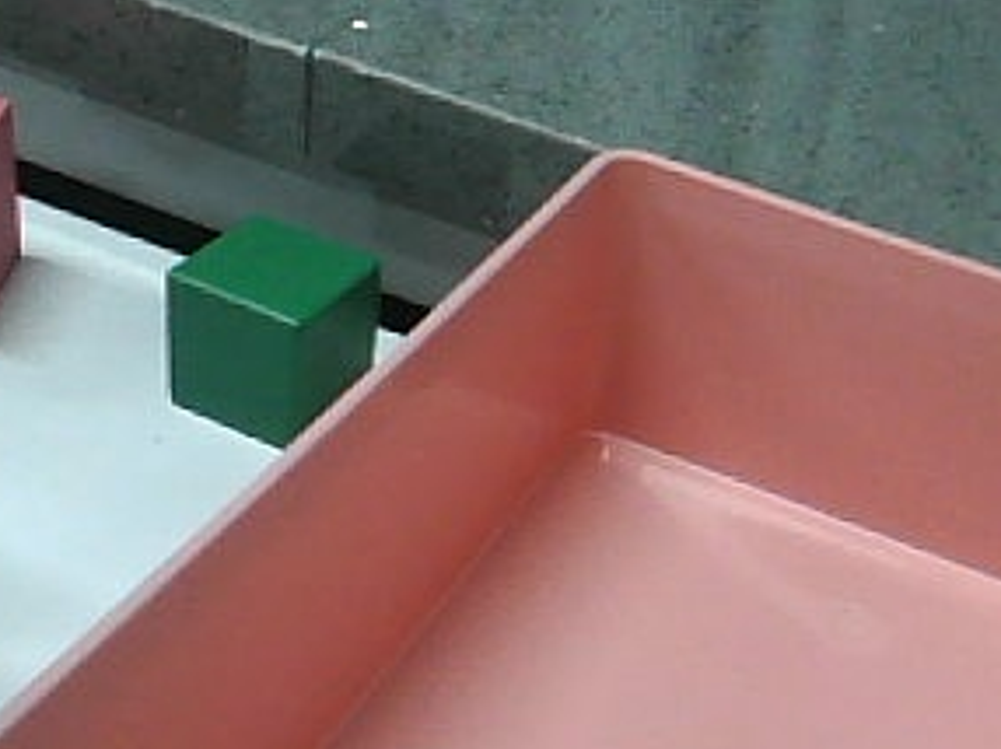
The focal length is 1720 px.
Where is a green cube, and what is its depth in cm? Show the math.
Pixel: (274, 309)
Edge pixels: (231, 426), (300, 231)
Size in pixels = sqrt((300 - 231)^2 + (426 - 231)^2) = 207 px
Physical size ≈ 6.7 cm
Depth = focal length * physical size / size in pixels = 1720 * 6.7 / 207 = 55.7 cm
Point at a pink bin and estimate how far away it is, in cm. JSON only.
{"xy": [873, 565], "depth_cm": 54.7}
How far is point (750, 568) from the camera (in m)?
0.535
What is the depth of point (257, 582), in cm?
38.2
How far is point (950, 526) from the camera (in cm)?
54.7
